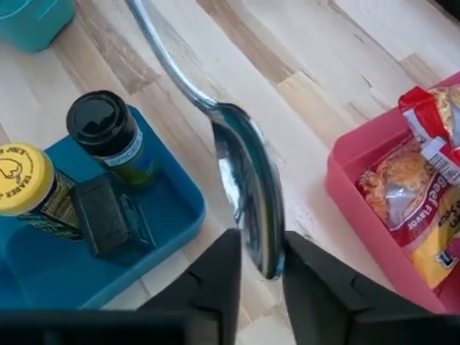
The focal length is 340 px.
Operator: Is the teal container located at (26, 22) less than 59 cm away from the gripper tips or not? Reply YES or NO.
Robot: YES
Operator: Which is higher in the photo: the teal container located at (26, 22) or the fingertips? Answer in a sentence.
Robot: In the photo, the teal container located at (26, 22) appears higher than the fingertips.
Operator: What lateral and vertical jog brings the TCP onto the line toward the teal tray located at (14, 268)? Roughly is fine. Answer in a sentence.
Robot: The in-plane displacement between the gripper axis and the teal tray located at (14, 268) amounts to 21 cm left and 12 cm down.
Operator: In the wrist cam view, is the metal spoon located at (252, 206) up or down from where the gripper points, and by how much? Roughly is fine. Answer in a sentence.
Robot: In end-effector coordinates, the vertical delta from the gripper's pointing axis to the metal spoon located at (252, 206) is 1 cm up.
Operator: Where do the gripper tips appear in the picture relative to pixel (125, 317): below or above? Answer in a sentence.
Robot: The gripper tips appear above pixel (125, 317) in the picture.
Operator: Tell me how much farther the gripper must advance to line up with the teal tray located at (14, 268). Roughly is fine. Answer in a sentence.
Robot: The gripper's remaining advance to be level with the teal tray located at (14, 268) is 17 cm.
